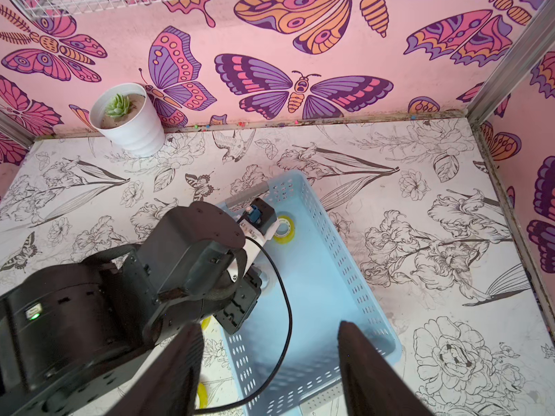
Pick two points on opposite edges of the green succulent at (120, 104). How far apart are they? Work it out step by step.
Actual span ≈ 5.4 cm
Edge pixels: (112, 117), (126, 96)
Span in pixels = √((126 − 112)² + (117 − 96)²) = 25 px
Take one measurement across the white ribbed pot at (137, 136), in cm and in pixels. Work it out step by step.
Actual span ≈ 11.7 cm
Edge pixels: (114, 142), (148, 98)
Span in pixels = √((148 − 114)² + (142 − 98)²) = 56 px
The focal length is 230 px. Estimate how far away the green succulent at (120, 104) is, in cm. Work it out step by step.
Depth = focal length × actual span / span in pixels = 230 × 5.4 / 25 = 49.7 cm
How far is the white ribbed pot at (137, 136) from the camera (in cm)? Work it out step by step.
Depth = focal length × actual span / span in pixels = 230 × 11.7 / 56 = 48.1 cm
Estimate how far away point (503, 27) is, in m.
0.40
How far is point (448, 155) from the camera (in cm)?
47.9
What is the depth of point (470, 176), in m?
0.45
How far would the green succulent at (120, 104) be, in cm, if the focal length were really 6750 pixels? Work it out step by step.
Depth = focal length × actual span / span in pixels = 6750 × 5.4 / 25 = 1458.0 cm
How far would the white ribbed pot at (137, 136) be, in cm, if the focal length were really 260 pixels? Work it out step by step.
Depth = focal length × actual span / span in pixels = 260 × 11.7 / 56 = 54.3 cm
